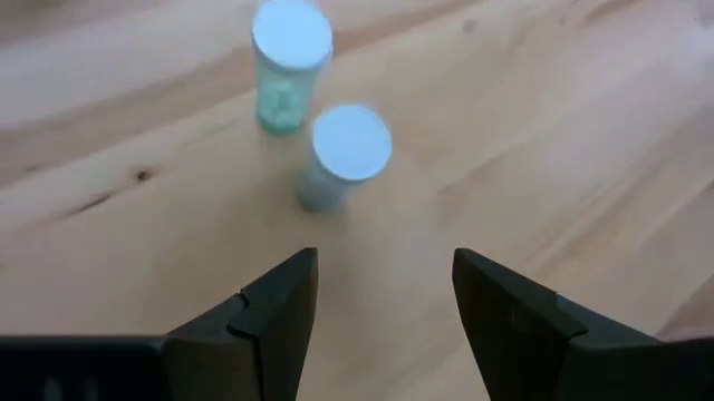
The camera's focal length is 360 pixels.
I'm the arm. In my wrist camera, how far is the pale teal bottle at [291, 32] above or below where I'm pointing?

Up by 6.8 cm

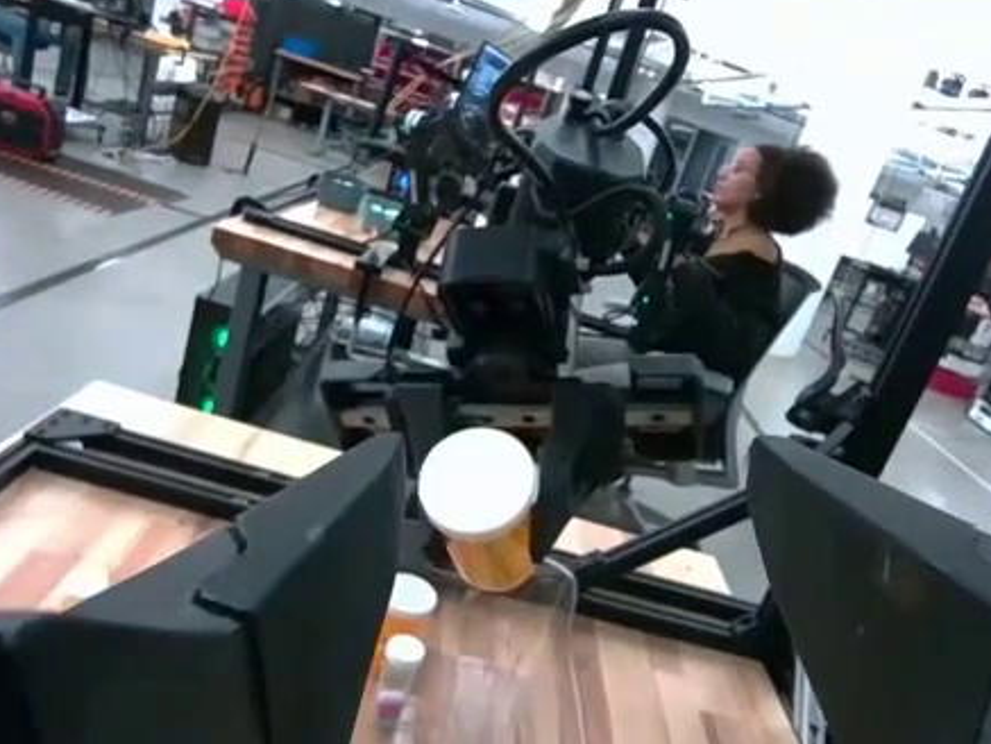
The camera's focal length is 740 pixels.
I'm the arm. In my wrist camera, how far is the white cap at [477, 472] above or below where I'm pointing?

Down by 7.7 cm

